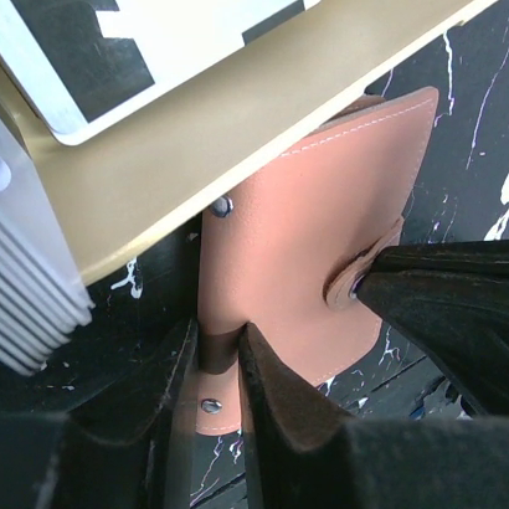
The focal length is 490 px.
> Sideways distance, fingertips to the tan tray at [123, 188]?
1.3 cm to the left
> please estimate depth for the tan tray at [123, 188]
7.1 cm
